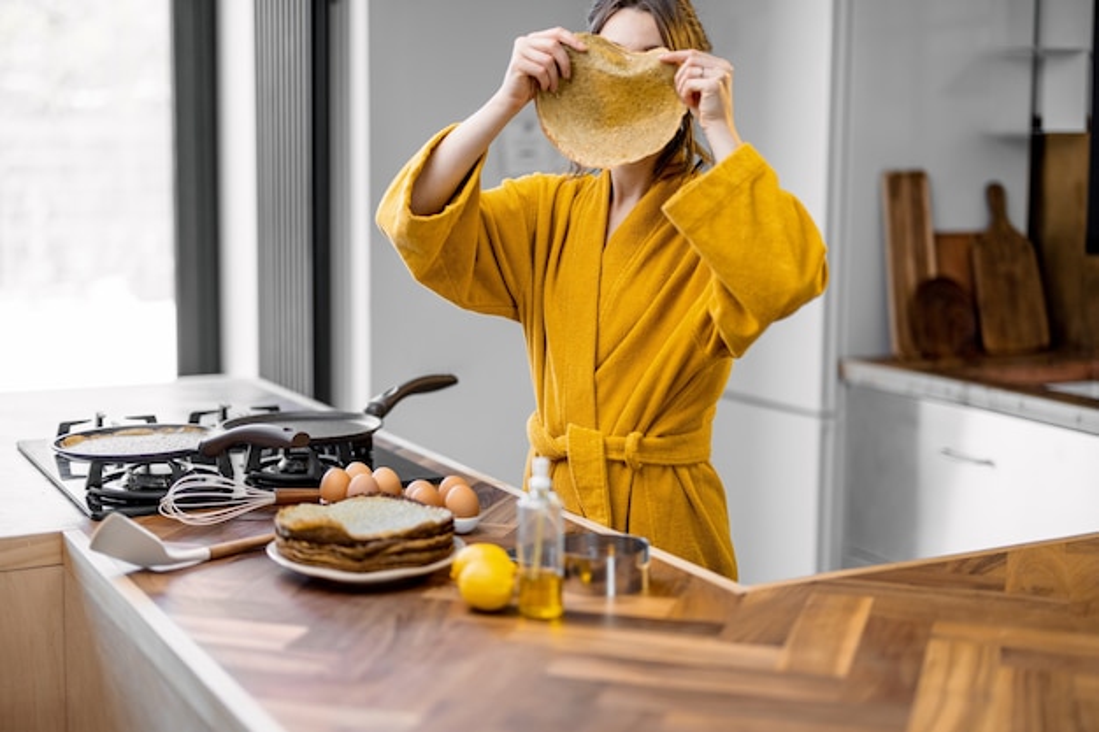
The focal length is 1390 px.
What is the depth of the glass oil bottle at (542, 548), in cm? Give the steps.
Edges: (540, 457), (539, 620)
Physical span ≈ 17.0 cm
Span in pixels = √((540 - 539)² + (620 - 457)²) = 163 px
Distance = focal length · physical span / span in pixels = 1390 · 17.0 / 163 = 145.0 cm
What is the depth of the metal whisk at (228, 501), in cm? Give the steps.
Edges: (160, 499), (320, 499)
Physical span ≈ 21.7 cm
Span in pixels = 320 - 160 = 160 px
Distance = focal length · physical span / span in pixels = 1390 · 21.7 / 160 = 188.5 cm
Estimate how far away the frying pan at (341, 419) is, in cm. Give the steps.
Edges: (225, 430), (457, 378)
Physical span ≈ 36.9 cm
Span in pixels = √((457 - 225)² + (430 - 378)²) = 238 px
Distance = focal length · physical span / span in pixels = 1390 · 36.9 / 238 = 215.5 cm
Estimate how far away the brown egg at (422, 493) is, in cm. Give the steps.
Edges: (404, 489), (441, 501)
Physical span ≈ 5.1 cm
Span in pixels = √((441 - 404)² + (501 - 489)²) = 39 px
Distance = focal length · physical span / span in pixels = 1390 · 5.1 / 39 = 181.8 cm
